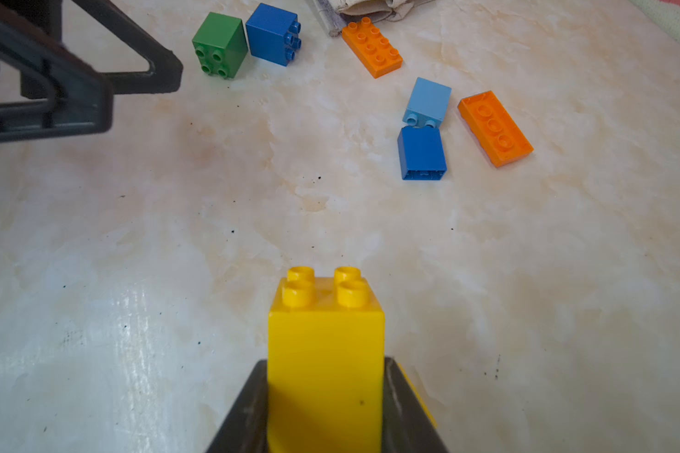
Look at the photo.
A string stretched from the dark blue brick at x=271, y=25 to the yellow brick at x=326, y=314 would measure 10.8 inches.
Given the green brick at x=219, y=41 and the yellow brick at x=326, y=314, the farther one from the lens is the green brick.
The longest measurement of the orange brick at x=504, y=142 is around 2.7 inches.
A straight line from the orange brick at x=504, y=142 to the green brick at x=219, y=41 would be 10.2 inches long.
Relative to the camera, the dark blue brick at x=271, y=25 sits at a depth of 11.0 inches.
